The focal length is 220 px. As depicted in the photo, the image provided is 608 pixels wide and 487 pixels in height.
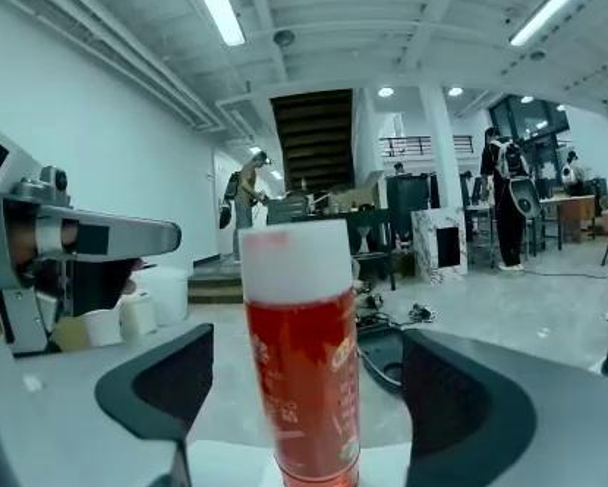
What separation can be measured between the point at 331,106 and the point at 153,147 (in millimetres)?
2585

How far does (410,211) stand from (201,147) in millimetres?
3363

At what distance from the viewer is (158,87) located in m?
2.006

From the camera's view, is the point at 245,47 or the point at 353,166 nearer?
the point at 245,47

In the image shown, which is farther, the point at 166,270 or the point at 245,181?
the point at 245,181

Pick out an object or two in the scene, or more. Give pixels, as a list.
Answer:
- bottle [302, 367]

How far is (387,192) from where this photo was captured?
281.1cm

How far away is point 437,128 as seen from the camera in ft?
7.713

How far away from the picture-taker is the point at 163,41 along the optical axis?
5.088ft

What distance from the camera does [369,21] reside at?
4.728ft

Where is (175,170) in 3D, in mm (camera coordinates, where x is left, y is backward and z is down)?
(1759, -2686, -958)

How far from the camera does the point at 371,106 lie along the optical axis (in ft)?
8.580

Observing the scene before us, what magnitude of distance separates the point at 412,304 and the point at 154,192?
2.940 metres

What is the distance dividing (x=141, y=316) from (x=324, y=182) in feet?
12.146

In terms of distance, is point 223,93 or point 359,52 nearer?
point 359,52

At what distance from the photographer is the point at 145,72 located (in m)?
1.579

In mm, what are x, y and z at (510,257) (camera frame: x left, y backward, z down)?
(-2336, -1967, 205)

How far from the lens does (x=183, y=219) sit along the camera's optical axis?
286.4cm
